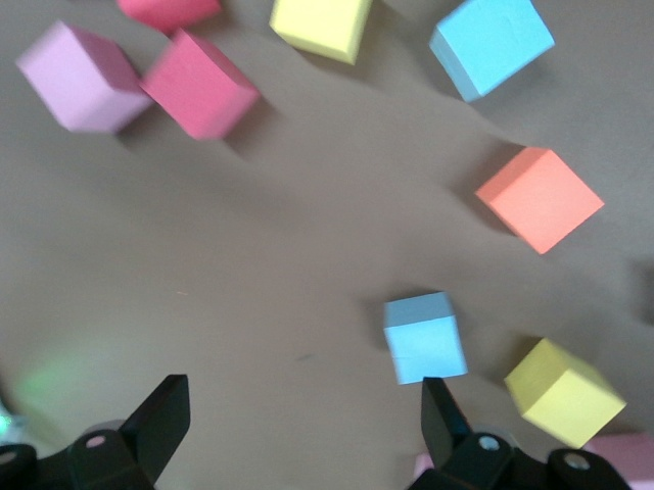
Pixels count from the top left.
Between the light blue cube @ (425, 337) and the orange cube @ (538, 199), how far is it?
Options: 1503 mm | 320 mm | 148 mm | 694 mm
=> 148 mm
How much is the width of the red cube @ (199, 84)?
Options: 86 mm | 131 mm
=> 86 mm
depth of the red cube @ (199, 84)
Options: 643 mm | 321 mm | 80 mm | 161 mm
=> 321 mm
